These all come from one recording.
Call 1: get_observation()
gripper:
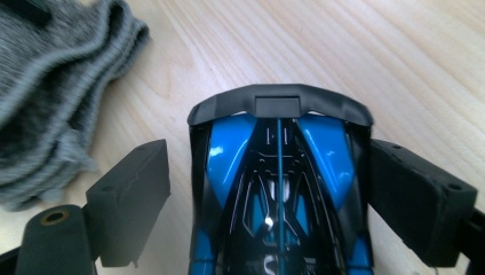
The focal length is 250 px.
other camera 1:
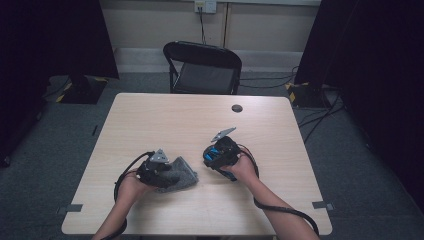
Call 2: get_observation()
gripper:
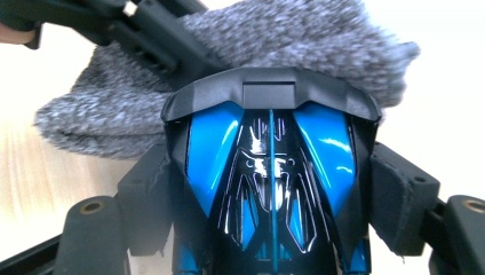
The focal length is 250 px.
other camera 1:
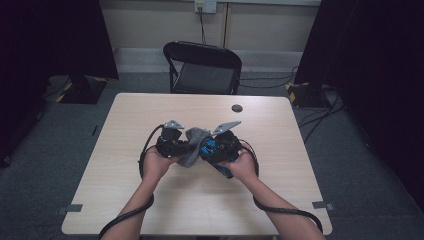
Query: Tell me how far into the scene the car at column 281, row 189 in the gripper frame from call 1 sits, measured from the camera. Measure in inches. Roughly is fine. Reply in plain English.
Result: 3in, roughly.
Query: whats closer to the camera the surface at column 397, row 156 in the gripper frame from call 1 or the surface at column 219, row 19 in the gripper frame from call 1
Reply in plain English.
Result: The surface at column 397, row 156 in the gripper frame from call 1, by the look of it.
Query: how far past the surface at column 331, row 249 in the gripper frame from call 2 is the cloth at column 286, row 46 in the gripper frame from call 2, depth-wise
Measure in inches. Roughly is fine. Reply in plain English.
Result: Depth difference is 1in.
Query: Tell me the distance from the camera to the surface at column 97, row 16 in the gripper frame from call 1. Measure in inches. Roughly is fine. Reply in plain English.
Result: 5in, roughly.
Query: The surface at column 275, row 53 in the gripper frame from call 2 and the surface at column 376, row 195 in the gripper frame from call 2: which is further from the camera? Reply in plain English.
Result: The surface at column 275, row 53 in the gripper frame from call 2 is deeper.
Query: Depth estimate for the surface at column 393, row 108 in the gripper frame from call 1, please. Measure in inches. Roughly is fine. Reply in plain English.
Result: Close to 5in.
